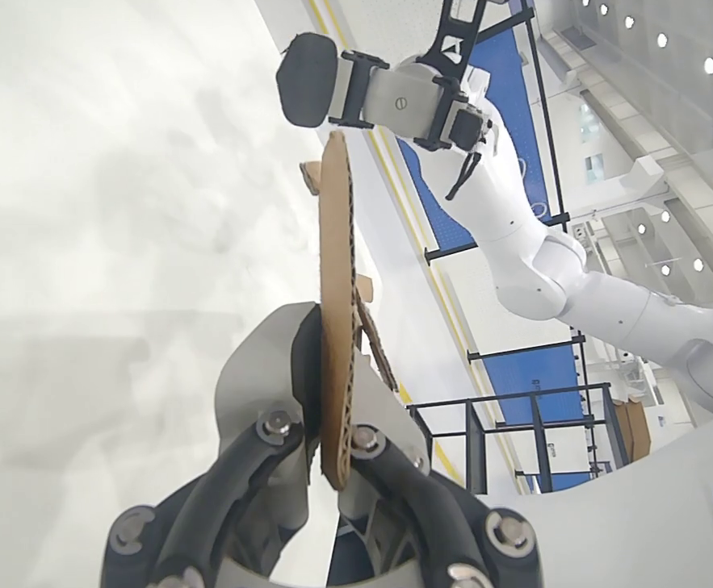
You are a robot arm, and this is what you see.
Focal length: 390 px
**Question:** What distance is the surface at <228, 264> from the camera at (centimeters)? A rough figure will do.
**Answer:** 38 cm

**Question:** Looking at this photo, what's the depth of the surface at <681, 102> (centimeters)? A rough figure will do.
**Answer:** 501 cm

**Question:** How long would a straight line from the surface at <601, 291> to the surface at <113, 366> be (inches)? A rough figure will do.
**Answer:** 23 in

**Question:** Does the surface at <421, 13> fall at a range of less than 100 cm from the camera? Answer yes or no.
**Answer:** no

